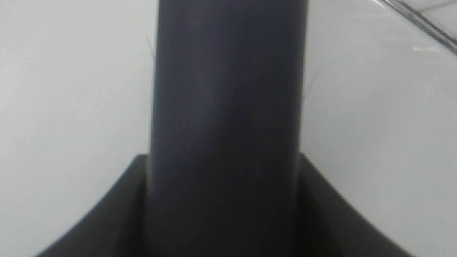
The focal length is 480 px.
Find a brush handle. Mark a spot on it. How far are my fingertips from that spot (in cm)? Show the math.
Where the fingertips would meet: at (217, 190), depth ≈ 12.0 cm
Brush handle: at (230, 42), depth ≈ 9.0 cm
Forward = object depth - fingertip depth = 9.0 - 12.0 = -3.0 cm
Right of the fingertips ≈ 0.2 cm
Down from the fingertips ≈ -3.5 cm
Straight-line distance = √(forward² + right² + down²) = √((-3.0)² + 0.2² + (-3.5)²) = 4.6 cm
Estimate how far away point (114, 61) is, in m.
0.308
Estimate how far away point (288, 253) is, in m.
0.096
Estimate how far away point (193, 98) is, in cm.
9.1
